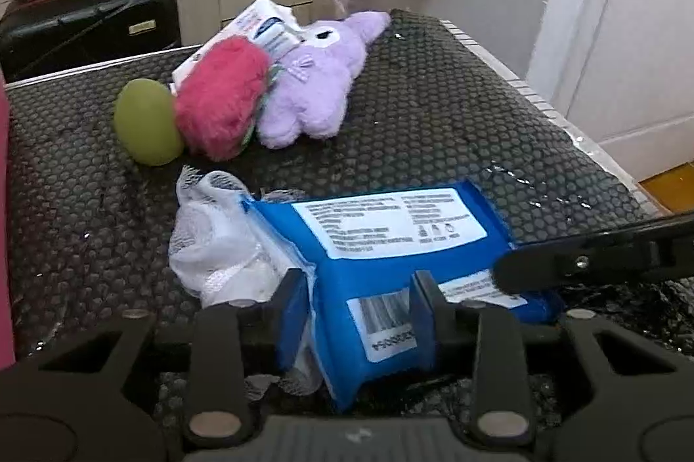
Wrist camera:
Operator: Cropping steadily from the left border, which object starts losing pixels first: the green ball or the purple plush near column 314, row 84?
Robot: the green ball
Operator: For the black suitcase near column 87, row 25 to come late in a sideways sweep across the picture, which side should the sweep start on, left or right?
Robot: right
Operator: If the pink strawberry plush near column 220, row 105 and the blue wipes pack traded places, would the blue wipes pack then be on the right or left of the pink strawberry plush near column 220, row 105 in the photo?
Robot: left
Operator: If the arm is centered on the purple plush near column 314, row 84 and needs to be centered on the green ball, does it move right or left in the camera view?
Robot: left
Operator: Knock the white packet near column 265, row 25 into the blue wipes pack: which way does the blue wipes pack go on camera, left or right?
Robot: right
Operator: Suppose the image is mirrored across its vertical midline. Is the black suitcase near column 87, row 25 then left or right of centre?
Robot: right
